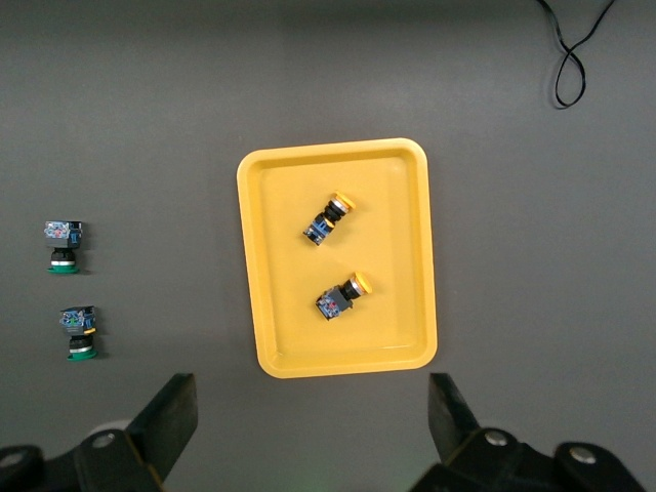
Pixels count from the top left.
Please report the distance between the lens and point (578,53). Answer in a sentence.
Relative to the camera, point (578,53) sits at a depth of 55.3 cm.
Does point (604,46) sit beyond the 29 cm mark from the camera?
Yes.
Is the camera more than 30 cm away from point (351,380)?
Yes.
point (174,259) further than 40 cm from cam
Yes.
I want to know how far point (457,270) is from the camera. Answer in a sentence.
Point (457,270) sits 59.6 cm from the camera.
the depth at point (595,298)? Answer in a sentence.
From where the picture was taken, point (595,298) is about 59.6 cm away.
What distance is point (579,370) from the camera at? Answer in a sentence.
The distance from the camera to point (579,370) is 61.1 cm.
